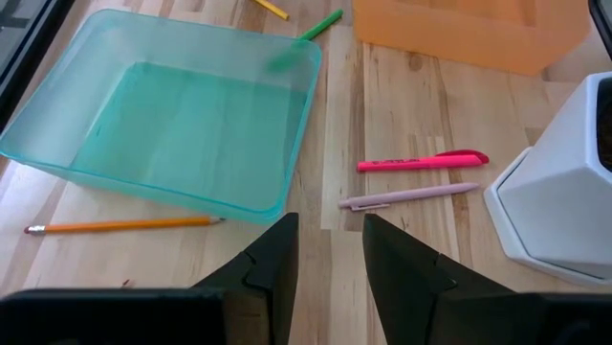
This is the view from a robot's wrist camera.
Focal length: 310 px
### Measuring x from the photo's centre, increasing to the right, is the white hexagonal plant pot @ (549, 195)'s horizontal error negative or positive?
positive

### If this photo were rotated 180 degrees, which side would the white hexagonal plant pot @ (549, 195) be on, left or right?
left

